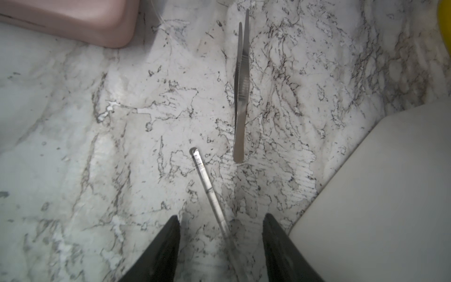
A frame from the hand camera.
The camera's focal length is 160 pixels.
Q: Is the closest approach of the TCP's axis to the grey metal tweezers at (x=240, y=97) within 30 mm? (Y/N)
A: N
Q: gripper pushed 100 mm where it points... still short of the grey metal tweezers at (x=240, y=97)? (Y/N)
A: N
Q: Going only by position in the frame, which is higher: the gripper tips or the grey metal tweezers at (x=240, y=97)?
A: The grey metal tweezers at (x=240, y=97)
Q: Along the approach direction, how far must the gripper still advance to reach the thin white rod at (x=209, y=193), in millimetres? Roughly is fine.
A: 24 mm
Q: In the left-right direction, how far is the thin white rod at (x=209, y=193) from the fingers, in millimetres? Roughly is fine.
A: Left 5 mm
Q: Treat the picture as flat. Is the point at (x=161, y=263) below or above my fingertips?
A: Below
